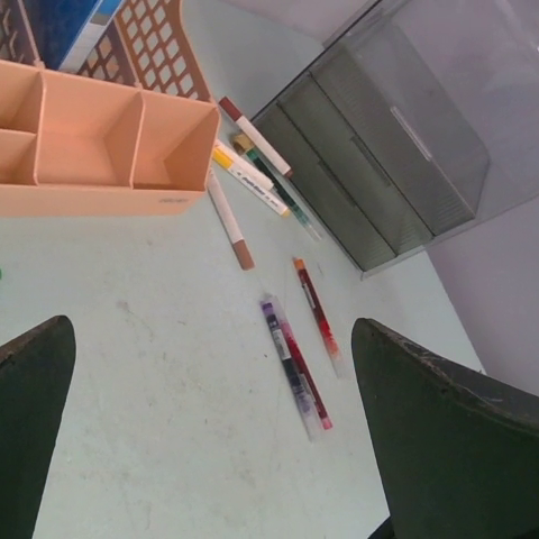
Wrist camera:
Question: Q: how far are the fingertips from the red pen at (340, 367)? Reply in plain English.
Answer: approx 41.3 cm

